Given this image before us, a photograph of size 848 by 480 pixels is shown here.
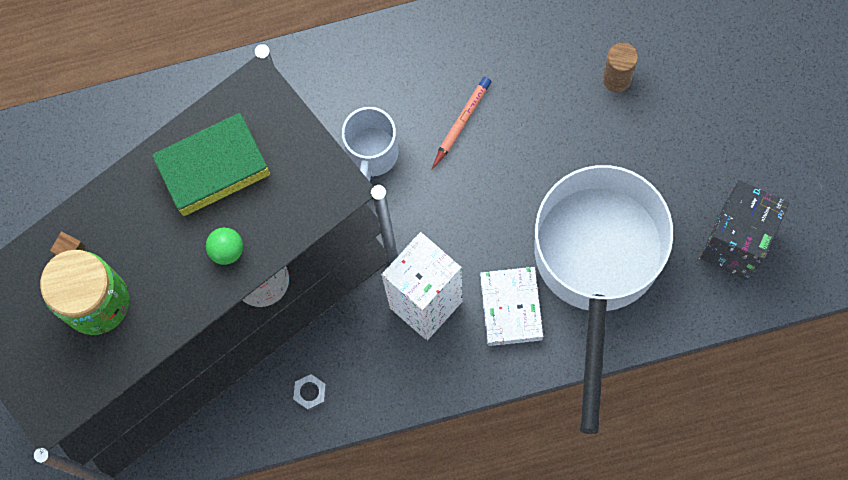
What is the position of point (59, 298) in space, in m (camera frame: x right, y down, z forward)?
(-0.371, 0.059, 1.684)

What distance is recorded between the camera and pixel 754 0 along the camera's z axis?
220.6cm

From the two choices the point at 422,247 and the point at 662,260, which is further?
the point at 662,260

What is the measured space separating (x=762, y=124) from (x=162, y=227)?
2.703 feet

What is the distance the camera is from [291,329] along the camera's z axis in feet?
6.945

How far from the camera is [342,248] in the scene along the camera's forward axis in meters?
1.968

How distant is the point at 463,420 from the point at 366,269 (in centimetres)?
89.1

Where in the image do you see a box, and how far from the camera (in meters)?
(423, 286), 1.915 meters

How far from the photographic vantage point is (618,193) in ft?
7.045

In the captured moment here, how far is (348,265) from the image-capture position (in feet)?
7.000

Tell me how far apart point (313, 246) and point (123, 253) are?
257mm

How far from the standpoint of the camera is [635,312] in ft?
6.940

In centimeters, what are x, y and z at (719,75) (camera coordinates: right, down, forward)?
(39.0, -21.7, 218.4)

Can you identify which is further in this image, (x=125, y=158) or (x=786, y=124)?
(x=786, y=124)

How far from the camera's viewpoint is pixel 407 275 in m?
1.918

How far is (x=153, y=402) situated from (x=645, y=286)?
1.997 ft

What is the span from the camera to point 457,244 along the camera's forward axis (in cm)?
214.2

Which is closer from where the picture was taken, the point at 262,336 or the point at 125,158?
the point at 125,158

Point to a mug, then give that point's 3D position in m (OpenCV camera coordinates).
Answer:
[370,140], at (-0.070, -0.131, 2.173)
